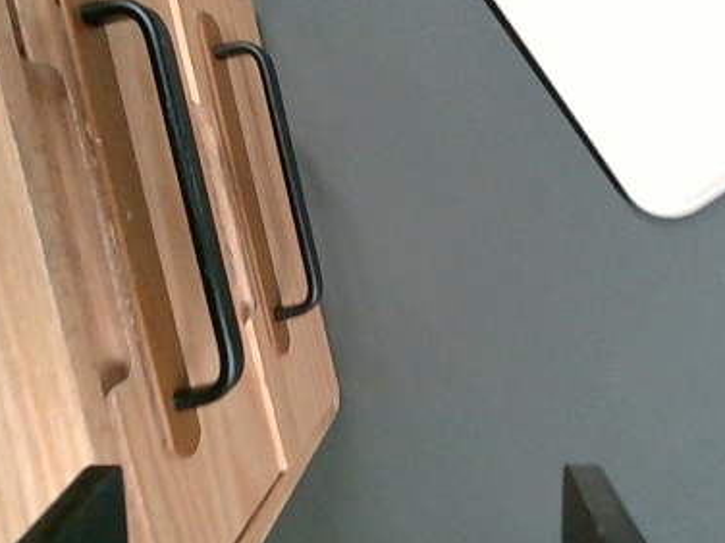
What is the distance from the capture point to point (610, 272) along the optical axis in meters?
0.549

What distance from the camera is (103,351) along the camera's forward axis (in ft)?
0.879

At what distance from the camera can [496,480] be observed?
0.591 m

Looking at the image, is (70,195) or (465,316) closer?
(70,195)

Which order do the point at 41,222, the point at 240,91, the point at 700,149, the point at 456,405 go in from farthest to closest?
the point at 456,405
the point at 700,149
the point at 240,91
the point at 41,222

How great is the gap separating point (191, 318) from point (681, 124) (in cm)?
37.8

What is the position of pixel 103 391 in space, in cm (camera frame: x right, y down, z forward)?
(-9.0, 4.2, 26.3)

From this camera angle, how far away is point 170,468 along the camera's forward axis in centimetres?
29.8

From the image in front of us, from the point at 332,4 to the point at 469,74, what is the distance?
0.115m

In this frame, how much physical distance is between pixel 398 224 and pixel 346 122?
3.44 inches

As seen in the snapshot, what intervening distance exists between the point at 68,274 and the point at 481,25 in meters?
0.380

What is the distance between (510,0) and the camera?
1.714ft

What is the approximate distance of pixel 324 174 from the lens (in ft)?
1.872

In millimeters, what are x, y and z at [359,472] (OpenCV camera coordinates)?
(-2, 161, 609)

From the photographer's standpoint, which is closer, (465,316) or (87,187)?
(87,187)

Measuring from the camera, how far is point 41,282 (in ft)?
0.807

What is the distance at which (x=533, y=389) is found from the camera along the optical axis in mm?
574

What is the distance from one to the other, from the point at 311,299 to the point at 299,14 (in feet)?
0.771

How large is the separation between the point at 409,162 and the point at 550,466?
26.0 centimetres

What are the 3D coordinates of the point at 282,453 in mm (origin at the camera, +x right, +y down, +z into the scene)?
(-45, 104, 434)

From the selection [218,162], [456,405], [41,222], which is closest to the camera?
[41,222]

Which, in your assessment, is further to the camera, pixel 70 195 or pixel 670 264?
pixel 670 264

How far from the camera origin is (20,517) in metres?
0.262
